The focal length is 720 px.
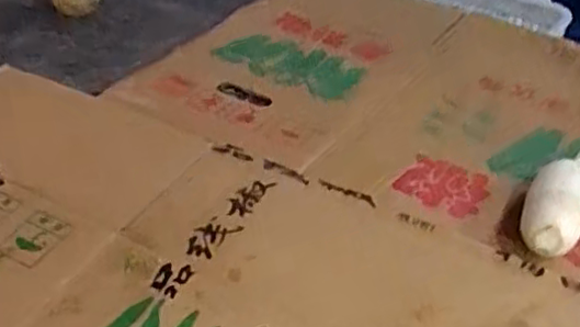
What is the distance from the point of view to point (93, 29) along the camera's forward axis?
3.576 feet

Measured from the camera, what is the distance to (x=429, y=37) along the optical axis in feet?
3.34

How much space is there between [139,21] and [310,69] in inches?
12.69

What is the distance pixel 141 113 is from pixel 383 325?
1.424 feet

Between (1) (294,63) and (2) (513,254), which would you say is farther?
(1) (294,63)

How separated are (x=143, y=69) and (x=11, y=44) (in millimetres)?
247

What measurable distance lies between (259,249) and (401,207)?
0.16m

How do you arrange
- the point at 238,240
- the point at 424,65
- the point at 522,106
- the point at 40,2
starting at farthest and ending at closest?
1. the point at 40,2
2. the point at 424,65
3. the point at 522,106
4. the point at 238,240

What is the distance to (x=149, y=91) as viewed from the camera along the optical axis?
94.5cm

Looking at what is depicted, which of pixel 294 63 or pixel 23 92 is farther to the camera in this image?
pixel 294 63

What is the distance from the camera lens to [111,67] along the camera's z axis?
3.386 ft

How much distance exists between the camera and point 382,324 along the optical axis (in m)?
0.62

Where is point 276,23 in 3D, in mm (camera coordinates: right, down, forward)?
(-20, -205, 1061)

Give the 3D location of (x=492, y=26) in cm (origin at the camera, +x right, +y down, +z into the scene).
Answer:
(28.1, -18.9, 102.0)

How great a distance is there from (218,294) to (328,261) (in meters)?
0.11

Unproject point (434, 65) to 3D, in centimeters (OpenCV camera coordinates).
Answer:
(19.4, -13.1, 97.8)

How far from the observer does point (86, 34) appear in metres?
1.08

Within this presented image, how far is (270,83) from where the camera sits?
37.82 inches

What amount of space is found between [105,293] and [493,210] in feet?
1.30

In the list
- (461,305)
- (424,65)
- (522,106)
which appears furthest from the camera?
(424,65)

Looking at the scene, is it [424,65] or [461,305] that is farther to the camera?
[424,65]

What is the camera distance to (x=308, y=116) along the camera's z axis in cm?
89.5

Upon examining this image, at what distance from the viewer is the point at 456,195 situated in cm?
77.0
